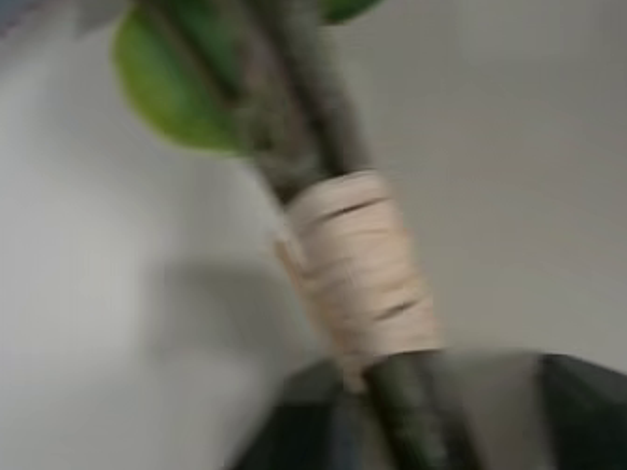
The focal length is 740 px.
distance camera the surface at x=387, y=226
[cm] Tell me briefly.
Roughly 9.6 cm from the viewpoint.
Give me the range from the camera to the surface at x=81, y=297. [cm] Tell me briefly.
Approximately 12.7 cm.
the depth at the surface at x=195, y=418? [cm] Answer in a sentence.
I'd estimate 11.7 cm.
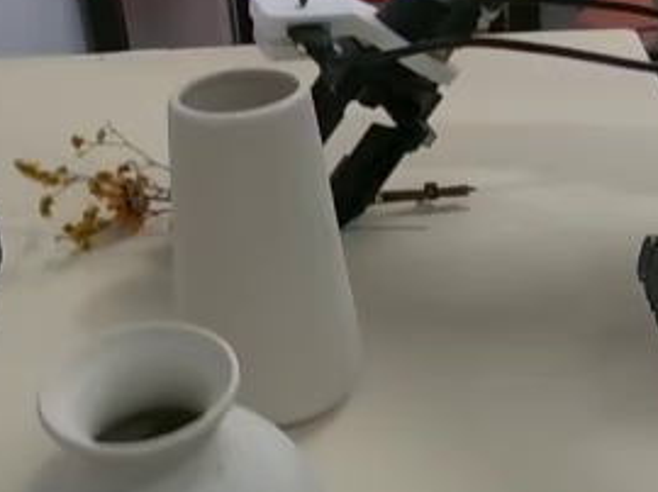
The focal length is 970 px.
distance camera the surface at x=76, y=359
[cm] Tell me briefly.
Roughly 22.8 cm from the viewpoint.
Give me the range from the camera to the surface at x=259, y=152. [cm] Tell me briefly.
Approximately 35.1 cm.
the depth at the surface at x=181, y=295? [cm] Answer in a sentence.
I'd estimate 39.6 cm.
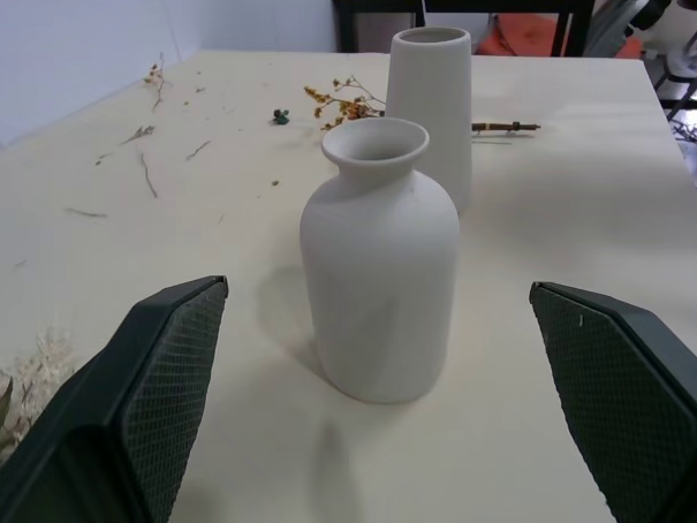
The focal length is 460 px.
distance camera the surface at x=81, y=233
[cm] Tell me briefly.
Roughly 42.6 cm from the viewpoint.
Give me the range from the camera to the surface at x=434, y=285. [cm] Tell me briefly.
Approximately 20.0 cm.
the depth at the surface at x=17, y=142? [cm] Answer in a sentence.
I'd estimate 63.6 cm.
